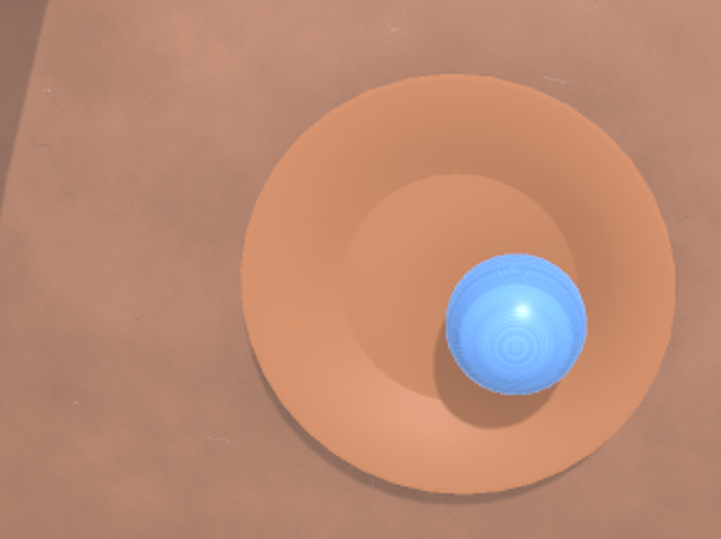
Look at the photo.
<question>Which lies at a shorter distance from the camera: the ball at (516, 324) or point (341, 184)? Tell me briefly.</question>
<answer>That's the ball at (516, 324).</answer>
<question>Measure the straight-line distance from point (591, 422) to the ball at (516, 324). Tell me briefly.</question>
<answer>It comes to 8 centimetres.</answer>
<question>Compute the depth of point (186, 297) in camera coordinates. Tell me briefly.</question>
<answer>Point (186, 297) sits about 38 centimetres away.</answer>
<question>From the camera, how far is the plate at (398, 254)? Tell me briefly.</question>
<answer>35 centimetres.</answer>
